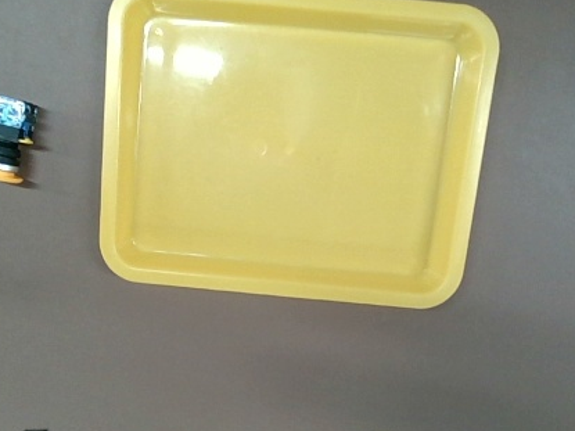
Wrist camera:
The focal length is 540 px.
(1) Compute the norm of the vector from the yellow tray located at x=118, y=137 to pixel x=377, y=363. In cm, please.
Solution: 32.8 centimeters
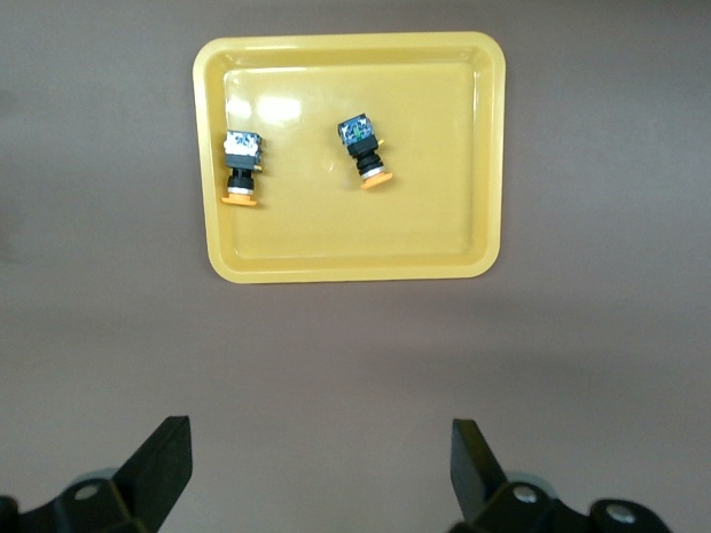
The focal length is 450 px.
(2) Compute the norm of the vector from the yellow tray located at x=352, y=236 to pixel x=698, y=390. In cm, please.
Solution: 49.1 centimeters
